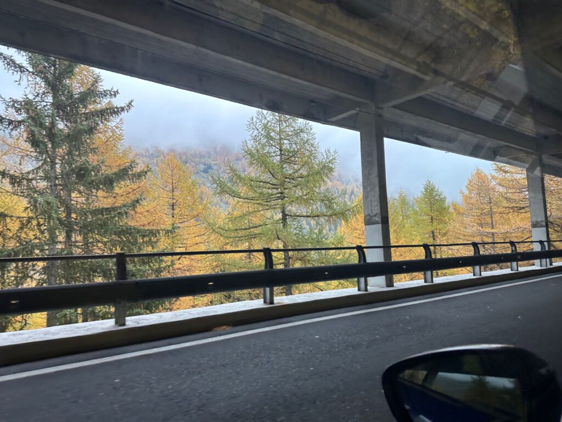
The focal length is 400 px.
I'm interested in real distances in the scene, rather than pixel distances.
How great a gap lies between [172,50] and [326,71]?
13.6ft

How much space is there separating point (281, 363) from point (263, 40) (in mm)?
7709

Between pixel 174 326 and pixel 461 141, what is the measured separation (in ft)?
57.3

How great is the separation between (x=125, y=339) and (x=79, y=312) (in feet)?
59.7

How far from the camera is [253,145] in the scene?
27969 millimetres

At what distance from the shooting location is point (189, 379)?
11.6ft

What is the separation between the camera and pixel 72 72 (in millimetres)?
23062

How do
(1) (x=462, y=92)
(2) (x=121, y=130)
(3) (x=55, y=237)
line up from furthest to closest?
(2) (x=121, y=130) → (3) (x=55, y=237) → (1) (x=462, y=92)

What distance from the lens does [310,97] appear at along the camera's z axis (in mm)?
12594

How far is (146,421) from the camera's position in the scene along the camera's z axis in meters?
2.68

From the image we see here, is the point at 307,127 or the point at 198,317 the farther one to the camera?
the point at 307,127

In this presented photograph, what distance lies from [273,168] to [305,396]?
24775 millimetres

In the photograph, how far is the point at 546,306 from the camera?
23.1ft

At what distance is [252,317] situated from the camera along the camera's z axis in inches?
245

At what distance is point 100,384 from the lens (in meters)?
3.45

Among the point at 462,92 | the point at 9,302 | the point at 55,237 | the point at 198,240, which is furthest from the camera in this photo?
the point at 198,240

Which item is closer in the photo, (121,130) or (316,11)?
(316,11)

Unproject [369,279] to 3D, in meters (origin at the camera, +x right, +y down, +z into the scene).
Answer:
(3.07, 2.39, 13.77)

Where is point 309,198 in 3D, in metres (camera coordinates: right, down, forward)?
(1.96, -0.88, 26.97)

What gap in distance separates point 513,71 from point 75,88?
75.5 ft

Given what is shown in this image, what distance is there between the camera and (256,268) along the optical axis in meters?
26.6

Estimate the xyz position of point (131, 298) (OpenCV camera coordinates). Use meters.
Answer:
(-1.96, 1.15, 5.23)

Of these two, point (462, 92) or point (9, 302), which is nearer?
point (9, 302)
